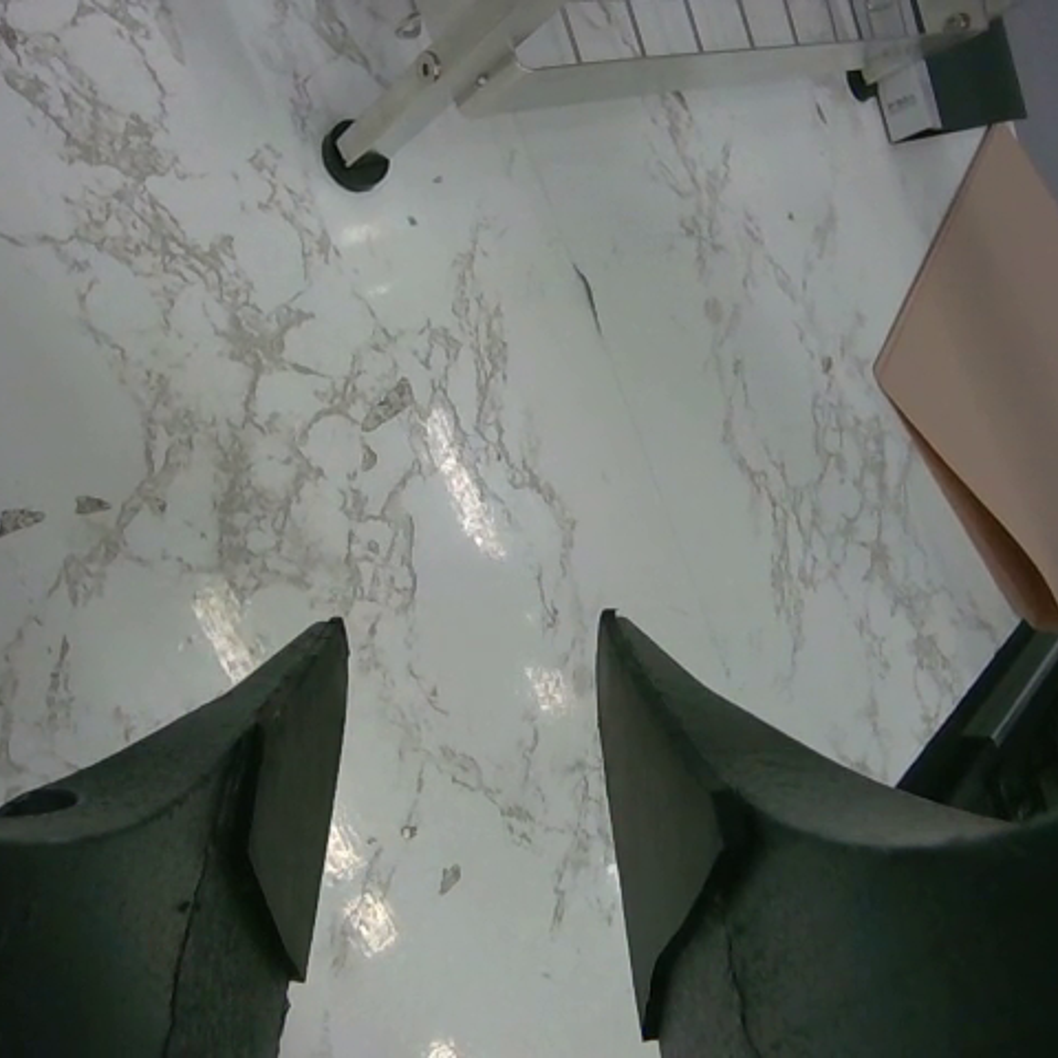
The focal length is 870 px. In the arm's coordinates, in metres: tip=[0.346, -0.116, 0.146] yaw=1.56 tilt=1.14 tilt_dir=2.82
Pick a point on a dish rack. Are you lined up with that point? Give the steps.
Dish rack: pixel (497, 56)
Where the gripper would land, going straight down: (222, 654)
Gap right in the picture ≈ 0.045 m
Gap up in the picture ≈ 0.169 m
Picture right, in the arm's axes = (cos(yaw), sin(yaw)) = (cos(1.56), sin(1.56)) = (0.011, 1.000)
Picture up, in the arm's axes = (-sin(yaw), cos(yaw)) = (-1.000, 0.011)
Move = gap right × picture right + gap up × picture up = 0.045 × (0.011, 1.000) + 0.169 × (-1.000, 0.011) = (-0.169, 0.047) m
Target = tip + move = (0.346, -0.116) + (-0.169, 0.047) = (0.177, -0.069) m
Length of the move = √((-0.169)² + 0.047²) = 0.175 m
Lined up (within 0.02 m)? 0.175 ≥ 0.02, so no
